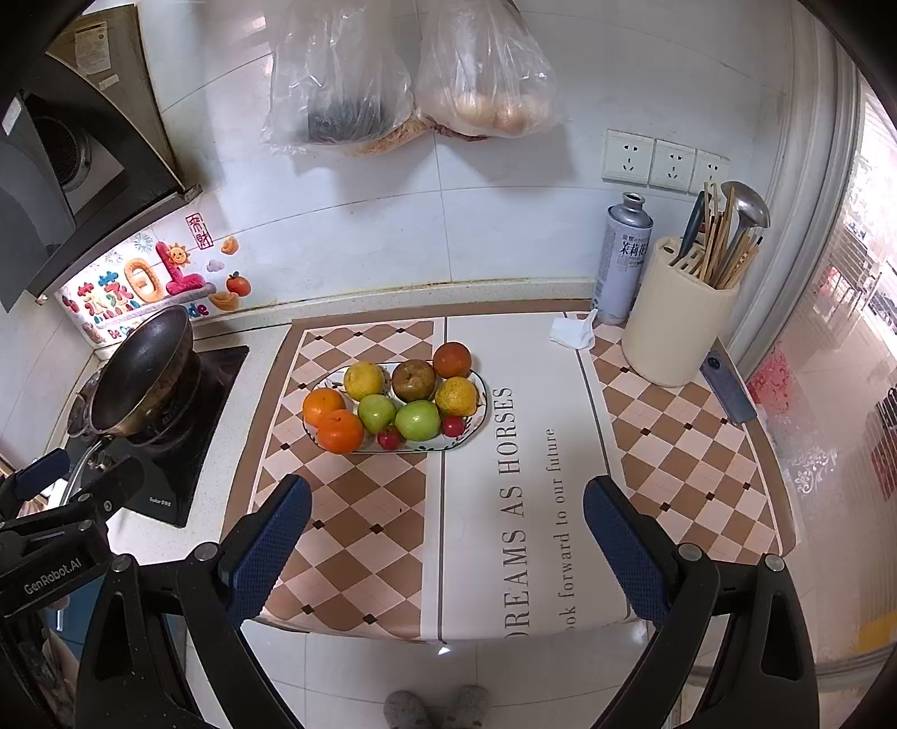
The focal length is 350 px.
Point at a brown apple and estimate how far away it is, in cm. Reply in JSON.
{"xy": [412, 378], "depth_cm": 48.2}
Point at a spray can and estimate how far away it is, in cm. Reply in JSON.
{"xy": [627, 234], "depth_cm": 45.3}
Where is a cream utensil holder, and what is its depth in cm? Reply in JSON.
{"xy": [677, 317], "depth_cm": 40.4}
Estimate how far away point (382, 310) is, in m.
0.680
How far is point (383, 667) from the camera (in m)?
0.840
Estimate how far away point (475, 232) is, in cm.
55.9
